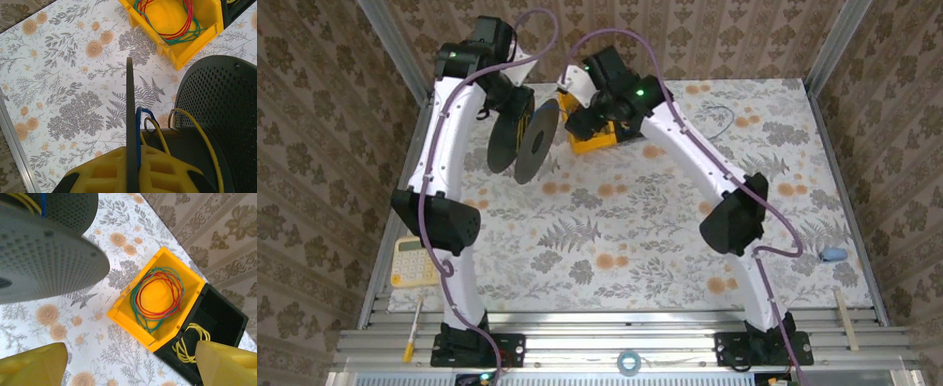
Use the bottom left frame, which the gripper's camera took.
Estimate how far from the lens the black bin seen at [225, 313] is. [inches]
About 14.1 inches from the camera.
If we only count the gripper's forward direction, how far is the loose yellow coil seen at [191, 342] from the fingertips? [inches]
Around 8.1 inches to go.
